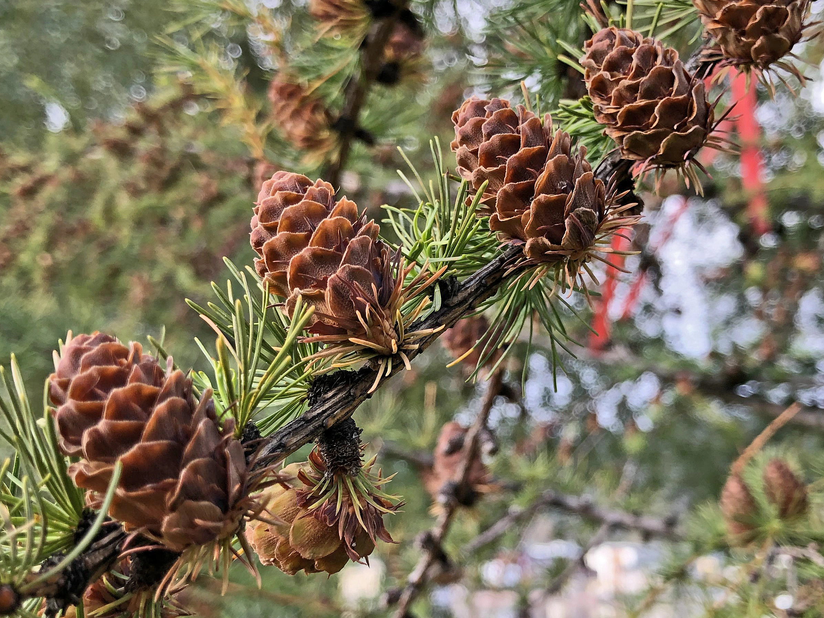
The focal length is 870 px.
Operator: the cone on stalk @ <148, 446> how wide
Robot: The real-world width of the cone on stalk @ <148, 446> is close to 0.020 m.
Operator: how big is the cone on stalk @ <148, 446> lengthwise
Robot: The estimate for the length of the cone on stalk @ <148, 446> is 0.030 m.
Operator: Work out how far the cone on stalk @ <148, 446> is from the camera's viewpoint.
Robot: From where the picture was taken, the cone on stalk @ <148, 446> is about 0.100 m away.
